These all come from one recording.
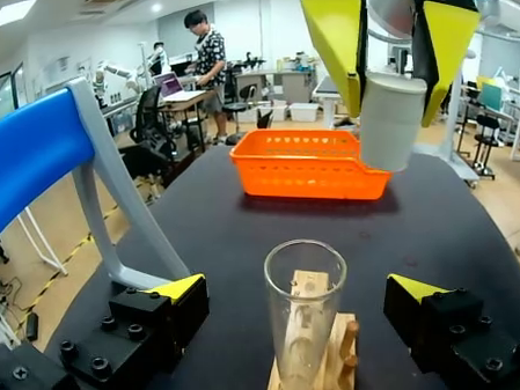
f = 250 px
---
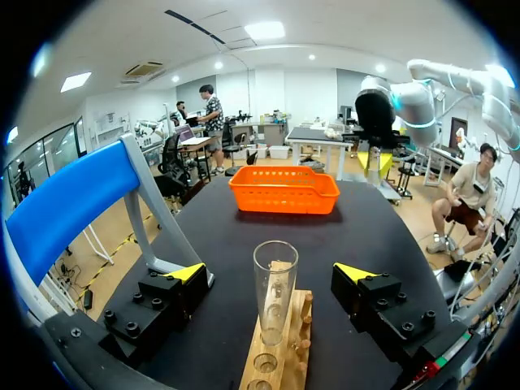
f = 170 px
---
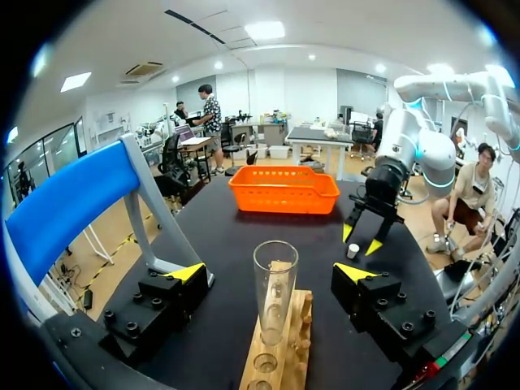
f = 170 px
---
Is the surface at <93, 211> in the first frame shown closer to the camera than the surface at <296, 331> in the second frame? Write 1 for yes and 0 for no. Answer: 0
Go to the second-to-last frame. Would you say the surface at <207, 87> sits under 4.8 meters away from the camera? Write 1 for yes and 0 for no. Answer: 1
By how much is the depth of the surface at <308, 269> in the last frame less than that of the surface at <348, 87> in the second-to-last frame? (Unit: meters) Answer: 3.538 meters
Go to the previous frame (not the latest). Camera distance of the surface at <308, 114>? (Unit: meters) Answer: 4.488 meters
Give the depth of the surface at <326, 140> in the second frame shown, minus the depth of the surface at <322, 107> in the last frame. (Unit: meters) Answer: -2.741 meters
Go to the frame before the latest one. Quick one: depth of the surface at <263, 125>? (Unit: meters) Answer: 3.496 meters
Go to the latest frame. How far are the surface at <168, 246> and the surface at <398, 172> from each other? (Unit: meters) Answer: 0.542 meters
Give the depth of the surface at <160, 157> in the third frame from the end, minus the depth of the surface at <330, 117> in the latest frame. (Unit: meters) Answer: -2.986 meters
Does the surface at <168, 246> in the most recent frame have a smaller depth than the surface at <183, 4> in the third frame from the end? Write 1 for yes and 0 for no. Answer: 1
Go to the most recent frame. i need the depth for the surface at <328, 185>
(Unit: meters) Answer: 0.506 meters
